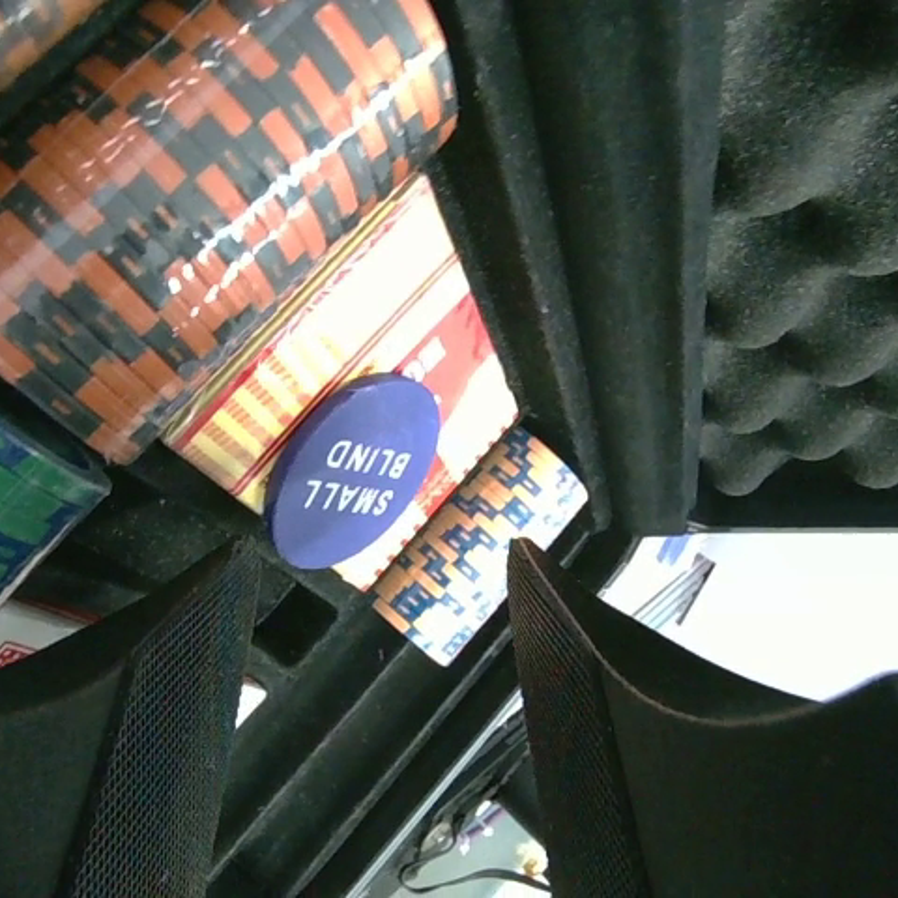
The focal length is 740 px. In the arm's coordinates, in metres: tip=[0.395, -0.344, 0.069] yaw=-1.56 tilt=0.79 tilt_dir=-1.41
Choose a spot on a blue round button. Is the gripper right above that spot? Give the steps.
Blue round button: pixel (356, 463)
Going straight down, the gripper lands at: (330, 510)
Error right in the image ≈ 0.007 m
Error up in the image ≈ 0.008 m
Image right, in the arm's axes = (cos(yaw), sin(yaw)) = (cos(-1.56), sin(-1.56)) = (0.011, -1.000)
Image up, in the arm's axes = (-sin(yaw), cos(yaw)) = (1.000, 0.011)
Move = error right × image right + error up × image up = 0.007 × (0.011, -1.000) + 0.008 × (1.000, 0.011) = (0.008, -0.007) m
Target = tip + move = (0.395, -0.344) + (0.008, -0.007) = (0.403, -0.351) m
Distance to move = √(0.008² + (-0.007)²) = 0.011 m
Lined up (within 0.02 m)? 0.011 < 0.02, so yes
